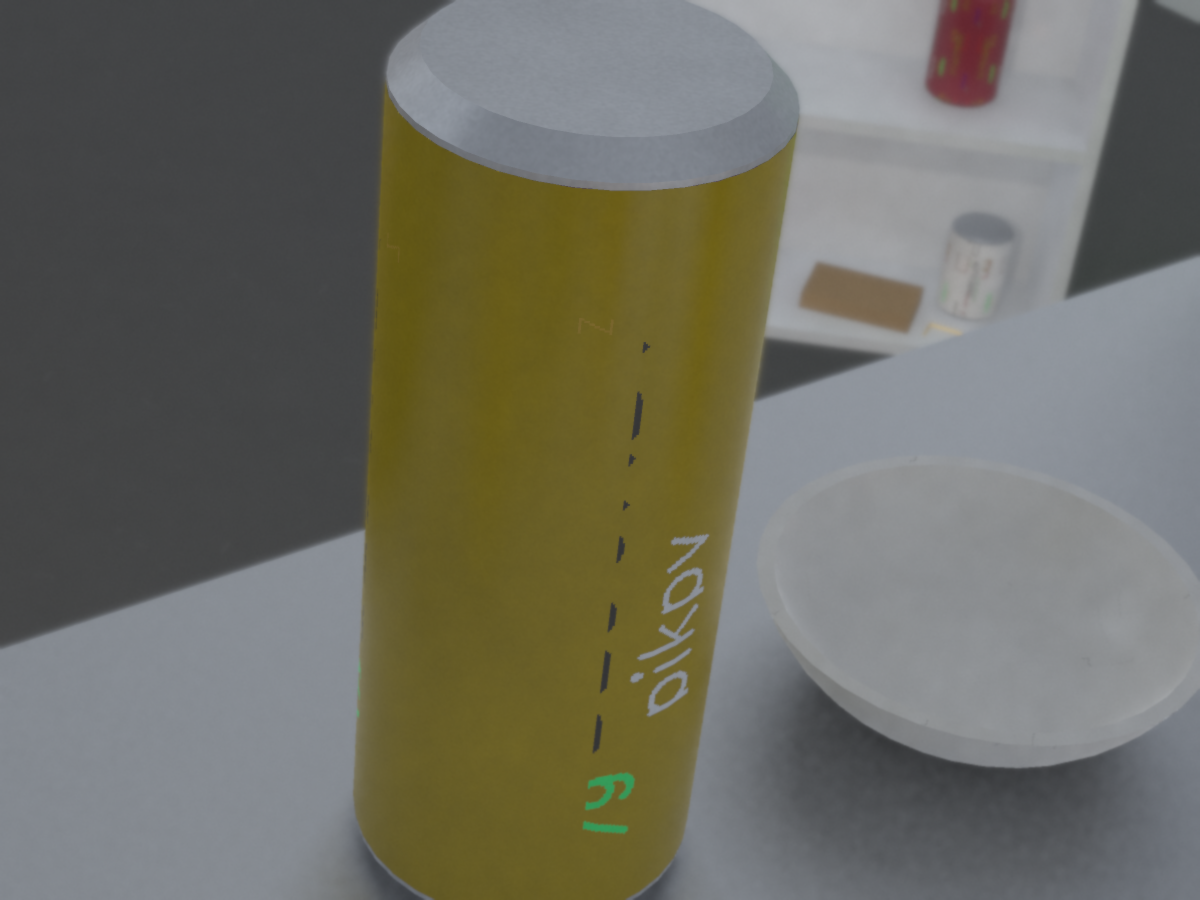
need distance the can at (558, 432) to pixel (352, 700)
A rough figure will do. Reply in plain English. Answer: A straight line from the can at (558, 432) to pixel (352, 700) would be 11cm long.
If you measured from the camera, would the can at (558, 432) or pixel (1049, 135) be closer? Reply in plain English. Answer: Between pixel (1049, 135) and the can at (558, 432), the nearer to the camera turns out to be the can at (558, 432).
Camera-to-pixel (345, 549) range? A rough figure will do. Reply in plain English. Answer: Relative to the camera, pixel (345, 549) sits at a depth of 42cm.
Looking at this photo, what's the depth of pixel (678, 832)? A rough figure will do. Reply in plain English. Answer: The image puts pixel (678, 832) at a depth of 35cm.
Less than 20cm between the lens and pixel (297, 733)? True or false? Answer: false
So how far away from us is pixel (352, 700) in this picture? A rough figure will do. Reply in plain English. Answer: Pixel (352, 700) sits 38cm from the camera.
